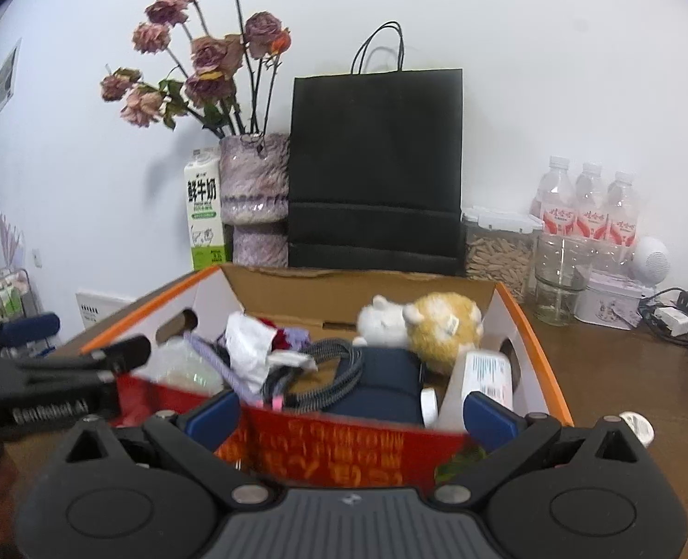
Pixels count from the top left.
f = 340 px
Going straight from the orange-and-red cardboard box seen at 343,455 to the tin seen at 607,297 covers 0.441 metres.
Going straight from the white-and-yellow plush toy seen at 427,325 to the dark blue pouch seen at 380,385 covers 0.056 metres.
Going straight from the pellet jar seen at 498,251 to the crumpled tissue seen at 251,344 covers 0.355 metres.
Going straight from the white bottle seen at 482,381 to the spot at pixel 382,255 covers 0.330 metres.
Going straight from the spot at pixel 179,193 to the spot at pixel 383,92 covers 0.530 metres.
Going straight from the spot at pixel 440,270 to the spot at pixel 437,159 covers 0.156 metres.
